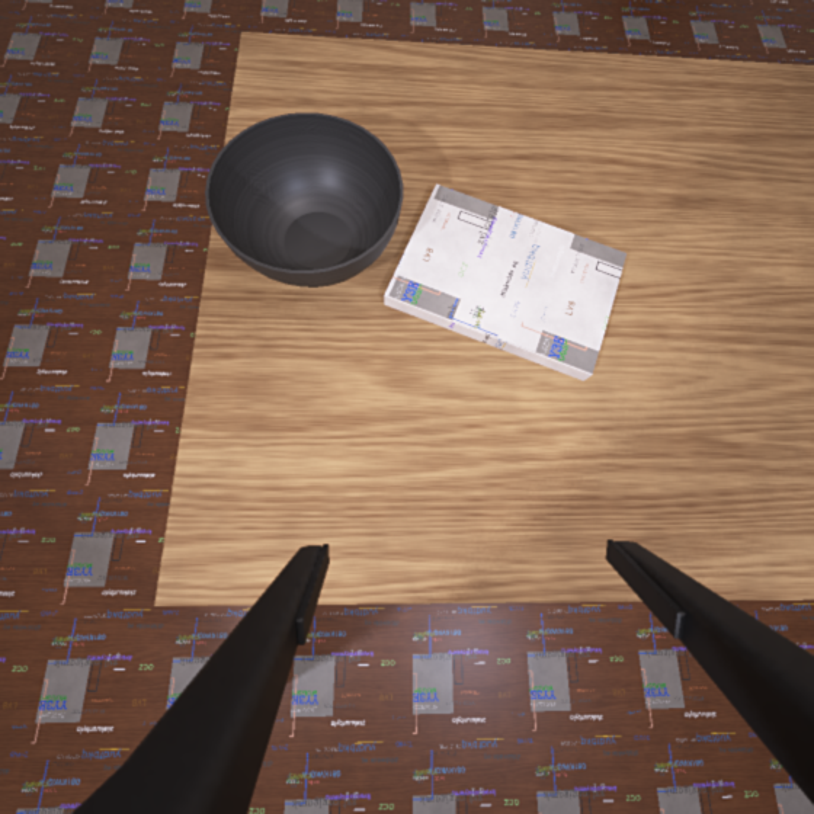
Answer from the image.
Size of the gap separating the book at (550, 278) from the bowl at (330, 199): 2.4 centimetres
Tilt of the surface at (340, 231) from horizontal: 1°
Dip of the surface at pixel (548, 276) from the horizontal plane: 0°
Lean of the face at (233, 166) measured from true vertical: 13°
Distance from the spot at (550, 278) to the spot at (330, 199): 26.0 centimetres
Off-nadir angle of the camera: 16°
